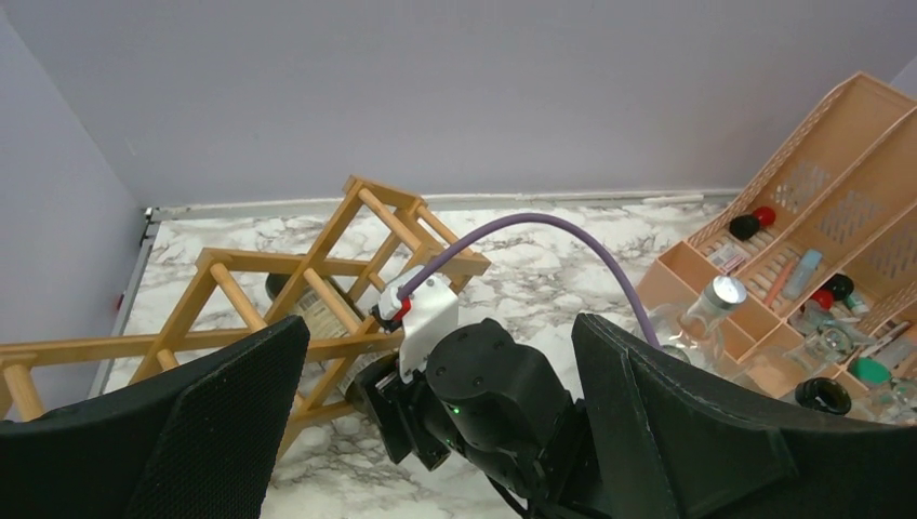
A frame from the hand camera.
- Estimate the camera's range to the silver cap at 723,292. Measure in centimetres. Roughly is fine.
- 43cm
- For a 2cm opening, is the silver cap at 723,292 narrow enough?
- no
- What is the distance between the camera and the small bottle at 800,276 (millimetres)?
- 743mm
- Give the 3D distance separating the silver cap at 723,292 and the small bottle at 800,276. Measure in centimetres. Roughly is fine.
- 43cm
